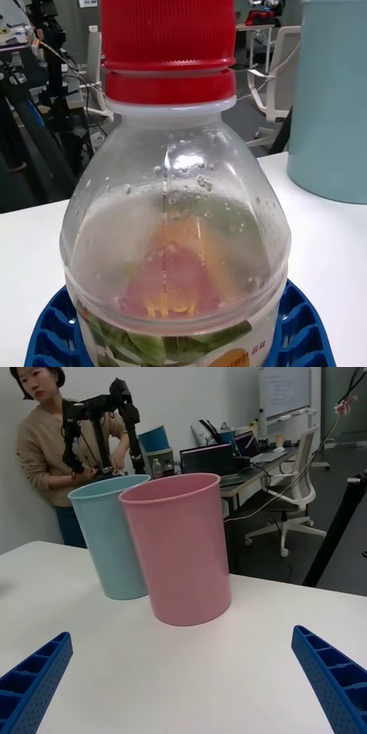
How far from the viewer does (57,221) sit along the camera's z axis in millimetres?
370

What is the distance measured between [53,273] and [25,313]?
1.78 inches

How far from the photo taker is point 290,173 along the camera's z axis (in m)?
0.42

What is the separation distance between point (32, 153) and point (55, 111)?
11.7 cm

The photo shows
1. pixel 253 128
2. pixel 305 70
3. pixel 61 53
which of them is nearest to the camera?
pixel 305 70

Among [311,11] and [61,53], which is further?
[61,53]

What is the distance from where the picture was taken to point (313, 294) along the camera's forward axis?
0.850ft

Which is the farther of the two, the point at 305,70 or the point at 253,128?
the point at 253,128

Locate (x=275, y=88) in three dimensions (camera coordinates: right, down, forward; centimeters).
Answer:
(59.1, -60.6, 189.9)

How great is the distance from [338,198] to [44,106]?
2.073 ft

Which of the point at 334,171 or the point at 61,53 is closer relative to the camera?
the point at 334,171

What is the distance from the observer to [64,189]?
63.5cm

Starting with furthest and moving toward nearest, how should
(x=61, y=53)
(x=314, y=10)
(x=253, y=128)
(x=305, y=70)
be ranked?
(x=253, y=128) > (x=61, y=53) > (x=305, y=70) > (x=314, y=10)

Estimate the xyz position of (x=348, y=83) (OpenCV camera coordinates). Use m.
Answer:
(0.170, -0.103, 0.303)

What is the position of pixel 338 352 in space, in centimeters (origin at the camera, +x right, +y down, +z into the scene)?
(11.1, 12.1, 21.6)

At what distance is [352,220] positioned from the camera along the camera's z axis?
343 millimetres

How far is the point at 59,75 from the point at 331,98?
565 mm

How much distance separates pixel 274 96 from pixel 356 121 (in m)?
1.73

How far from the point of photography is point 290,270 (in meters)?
0.28

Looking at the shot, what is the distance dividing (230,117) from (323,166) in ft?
10.23

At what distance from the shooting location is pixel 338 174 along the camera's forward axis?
0.36 m

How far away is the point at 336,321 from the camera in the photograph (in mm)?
237

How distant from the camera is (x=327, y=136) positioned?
344mm
